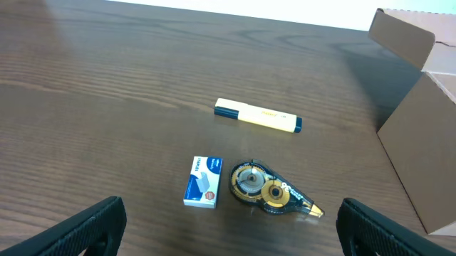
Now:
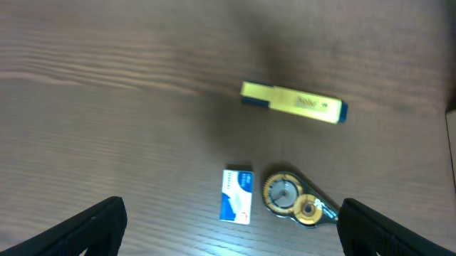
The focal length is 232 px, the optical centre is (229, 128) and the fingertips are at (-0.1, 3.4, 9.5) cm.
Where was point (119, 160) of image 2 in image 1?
[86, 149]
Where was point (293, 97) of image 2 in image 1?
[258, 110]
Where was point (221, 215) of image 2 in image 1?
[186, 194]
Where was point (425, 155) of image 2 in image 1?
[371, 160]
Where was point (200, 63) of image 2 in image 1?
[182, 89]
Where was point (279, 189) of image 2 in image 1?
[247, 173]
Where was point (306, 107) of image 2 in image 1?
[269, 117]
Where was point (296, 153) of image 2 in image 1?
[260, 152]
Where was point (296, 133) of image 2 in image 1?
[260, 138]
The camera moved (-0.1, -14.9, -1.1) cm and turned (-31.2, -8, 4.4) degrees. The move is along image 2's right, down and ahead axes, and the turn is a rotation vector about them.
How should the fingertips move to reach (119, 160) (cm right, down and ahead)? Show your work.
In image 1: (86, 149)
Lens distortion: small
Without the rotation = (86, 149) rotated by (31.2, 8, -4.4) degrees = (114, 29)
Disparity in y = 29 - 160 = -131 px
Pixels from centre = 29 - 128 = -99 px
Depth = (focal length * move down - pixels from centre * move ahead) / disparity = (232 * (-14.9) - (-99) * (-1.1)) / (-131) = (-3456.8 - 108.9) / (-131) = -3565.7 / (-131) = 27.2 cm
Right of the camera: about -13.1 cm
Down from the camera: about 3.8 cm
From the fingertips = (right, down, depth) - fingertips = (-13.1, 3.8, 27.2) - (-0.1, 3.4, 9.5) = (-13.0, 0.4, 17.7) cm
Is that point where the fingertips would close? no
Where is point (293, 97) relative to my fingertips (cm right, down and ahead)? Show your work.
In image 1: (258, 110)
Lens distortion: small
Without the rotation = (258, 110) rotated by (31.2, 8, -4.4) degrees = (296, -46)
Disparity in y = -46 - 97 = -143 px
Pixels from centre = -46 - 128 = -174 px
Depth = (focal length * move down - pixels from centre * move ahead) / disparity = (232 * (-14.9) - (-174) * (-1.1)) / (-143) = (-3456.8 - 191.4) / (-143) = -3648.2 / (-143) = 25.5 cm
Right of the camera = (x - centre x) * depth / focal length = (293 - 229) * 25.5 / 232 = 7.0 cm
Down from the camera = (y - centre y) * depth / focal length = (97 - 128) * 25.5 / 232 = -3.4 cm
From the fingertips = (right, down, depth) - fingertips = (7.0, -3.4, 25.5) - (-0.1, 3.4, 9.5) = (7.1, -6.8, 16.0) cm
Is that point where the fingertips would close? no
